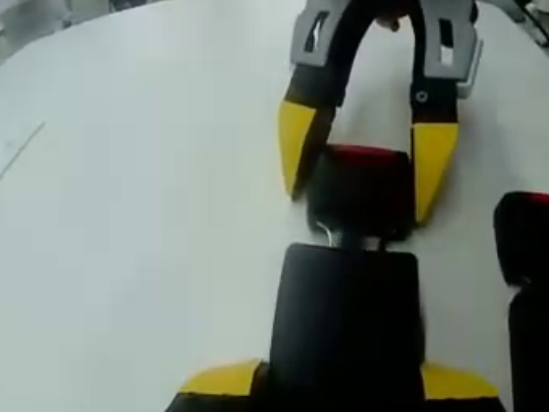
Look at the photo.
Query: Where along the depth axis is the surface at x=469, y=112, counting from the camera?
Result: 0.227 m
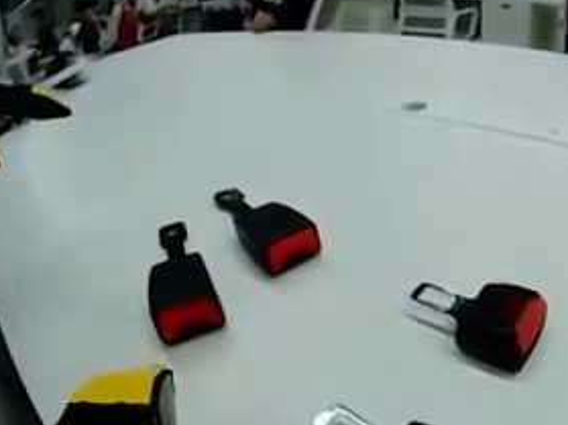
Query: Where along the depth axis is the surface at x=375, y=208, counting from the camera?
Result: 0.408 m
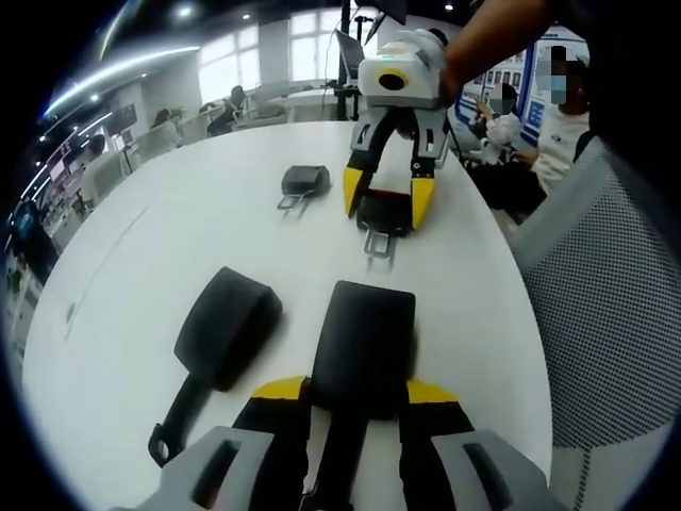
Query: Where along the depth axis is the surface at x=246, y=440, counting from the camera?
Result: 0.054 m
